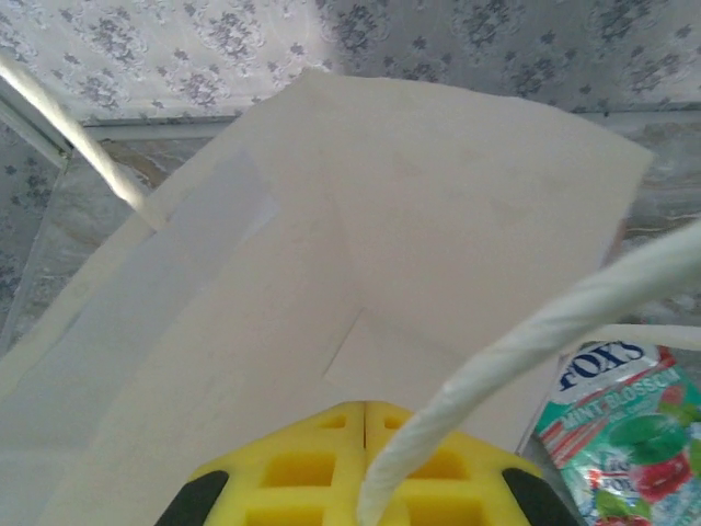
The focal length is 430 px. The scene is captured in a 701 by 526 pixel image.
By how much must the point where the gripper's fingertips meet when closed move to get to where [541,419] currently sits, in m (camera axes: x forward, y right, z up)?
(0.221, 0.135, -0.079)

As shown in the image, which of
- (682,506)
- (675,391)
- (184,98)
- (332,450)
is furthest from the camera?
(184,98)

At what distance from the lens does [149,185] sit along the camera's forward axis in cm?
45.9

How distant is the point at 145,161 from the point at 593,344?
0.476 m

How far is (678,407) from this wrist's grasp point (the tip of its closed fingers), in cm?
32.0

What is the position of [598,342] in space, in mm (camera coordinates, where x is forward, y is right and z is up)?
(337, 192, -62)

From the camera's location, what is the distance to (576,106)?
46.1 centimetres

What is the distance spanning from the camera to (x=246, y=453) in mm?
68

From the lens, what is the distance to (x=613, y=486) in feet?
0.939

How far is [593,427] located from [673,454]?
0.169 feet

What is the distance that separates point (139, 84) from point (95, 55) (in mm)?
46

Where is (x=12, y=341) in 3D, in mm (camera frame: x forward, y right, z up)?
(398, -322, -73)

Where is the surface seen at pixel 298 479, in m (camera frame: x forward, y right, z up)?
(0.072, -0.010, -0.036)

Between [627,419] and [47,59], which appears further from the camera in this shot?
[47,59]

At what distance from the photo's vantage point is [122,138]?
491mm

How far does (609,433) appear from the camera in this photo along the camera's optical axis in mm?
299

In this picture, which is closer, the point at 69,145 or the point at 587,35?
the point at 587,35

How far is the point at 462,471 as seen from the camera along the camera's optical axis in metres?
0.065

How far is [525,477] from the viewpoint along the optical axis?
0.060m

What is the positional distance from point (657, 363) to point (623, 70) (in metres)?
0.283

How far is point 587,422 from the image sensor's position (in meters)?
0.304

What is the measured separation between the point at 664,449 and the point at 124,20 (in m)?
0.556

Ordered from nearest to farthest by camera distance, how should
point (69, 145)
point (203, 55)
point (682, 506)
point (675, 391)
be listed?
1. point (682, 506)
2. point (675, 391)
3. point (203, 55)
4. point (69, 145)

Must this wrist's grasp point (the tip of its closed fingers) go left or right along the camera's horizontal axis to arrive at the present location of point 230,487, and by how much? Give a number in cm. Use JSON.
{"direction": "left", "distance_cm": 1.9}

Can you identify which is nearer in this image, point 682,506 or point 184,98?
point 682,506

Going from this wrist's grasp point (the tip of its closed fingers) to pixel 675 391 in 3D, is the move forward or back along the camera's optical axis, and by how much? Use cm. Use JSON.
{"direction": "forward", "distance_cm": 21.8}

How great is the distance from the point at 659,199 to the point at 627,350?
0.551ft
